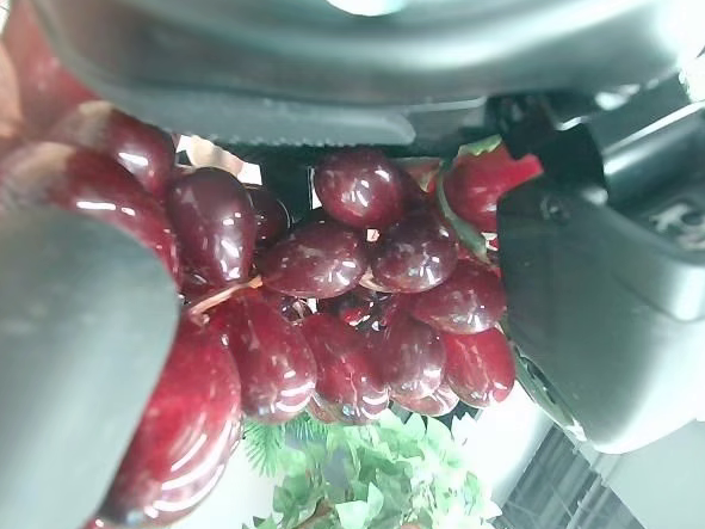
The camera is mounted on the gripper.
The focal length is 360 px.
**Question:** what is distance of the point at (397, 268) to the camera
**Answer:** ~3.5 in

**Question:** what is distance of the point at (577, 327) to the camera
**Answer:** ~2.7 in

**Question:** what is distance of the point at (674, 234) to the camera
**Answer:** ~1.9 in

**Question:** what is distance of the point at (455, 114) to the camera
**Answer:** ~2.7 in

